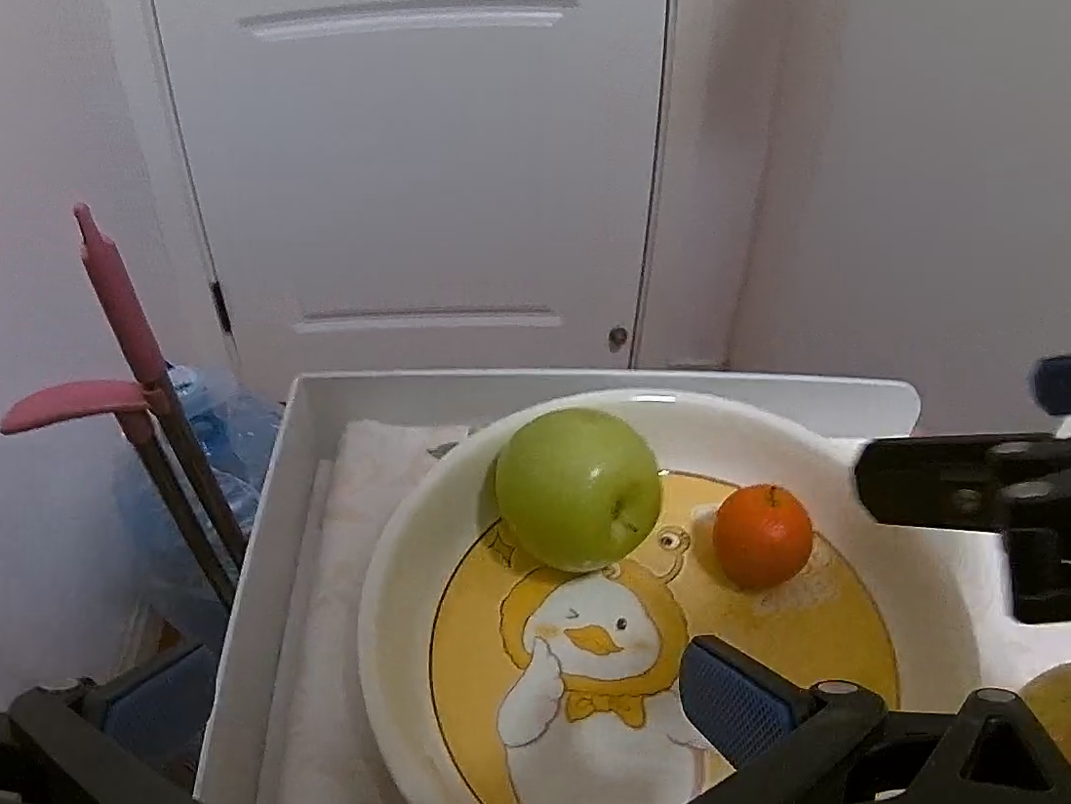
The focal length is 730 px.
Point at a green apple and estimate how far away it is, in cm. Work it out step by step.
Pixel: (579, 487)
Opposite edges: (528, 422), (627, 557)
Size in the image = √((627 - 528)² + (557 - 422)²) = 167 px
True size ≈ 5.4 cm
Depth = focal length · true size / size in the image = 730 · 5.4 / 167 = 23.6 cm
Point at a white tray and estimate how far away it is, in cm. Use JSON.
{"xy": [262, 584], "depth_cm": 22.0}
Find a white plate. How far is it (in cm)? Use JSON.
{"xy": [399, 584], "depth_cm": 22.2}
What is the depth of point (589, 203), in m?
1.107
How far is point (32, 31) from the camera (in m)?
0.667
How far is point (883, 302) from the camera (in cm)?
73.7
